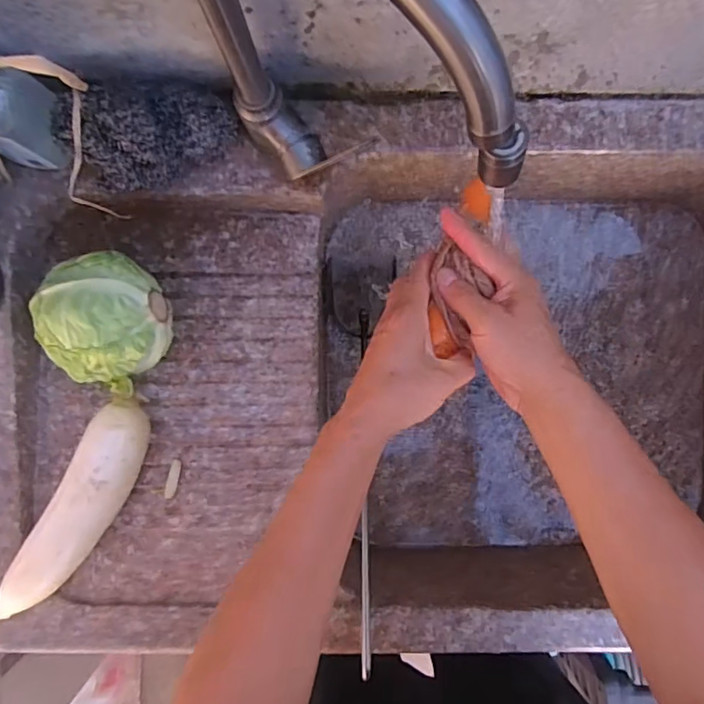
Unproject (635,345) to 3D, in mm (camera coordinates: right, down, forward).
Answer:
(360, -7, 688)

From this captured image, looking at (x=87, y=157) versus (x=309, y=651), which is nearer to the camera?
(x=309, y=651)

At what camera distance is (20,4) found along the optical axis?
0.392 meters

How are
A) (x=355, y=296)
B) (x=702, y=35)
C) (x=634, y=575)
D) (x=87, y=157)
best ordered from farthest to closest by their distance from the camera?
(x=355, y=296) → (x=87, y=157) → (x=702, y=35) → (x=634, y=575)

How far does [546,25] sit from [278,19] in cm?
19.2

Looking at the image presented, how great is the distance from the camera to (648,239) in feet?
2.243

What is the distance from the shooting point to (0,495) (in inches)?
20.73

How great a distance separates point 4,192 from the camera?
52.5 centimetres

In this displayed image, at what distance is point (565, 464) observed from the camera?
35.8 centimetres

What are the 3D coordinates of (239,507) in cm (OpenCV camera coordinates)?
(-11.1, 15.5, 54.5)

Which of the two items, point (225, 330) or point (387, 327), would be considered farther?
point (225, 330)

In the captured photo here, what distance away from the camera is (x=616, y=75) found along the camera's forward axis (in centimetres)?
47.9

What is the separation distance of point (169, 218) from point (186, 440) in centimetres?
23.0

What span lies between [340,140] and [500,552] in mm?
507

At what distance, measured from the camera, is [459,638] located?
522 millimetres

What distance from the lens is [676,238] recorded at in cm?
68.0

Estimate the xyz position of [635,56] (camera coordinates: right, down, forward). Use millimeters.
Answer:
(230, -238, 451)

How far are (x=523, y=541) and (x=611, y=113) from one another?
49.3cm

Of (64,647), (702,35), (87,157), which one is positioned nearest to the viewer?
(702,35)

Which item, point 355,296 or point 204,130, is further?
point 355,296

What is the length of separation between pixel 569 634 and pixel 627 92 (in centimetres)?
51.3

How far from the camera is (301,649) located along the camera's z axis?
1.111ft

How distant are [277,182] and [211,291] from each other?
0.439 feet
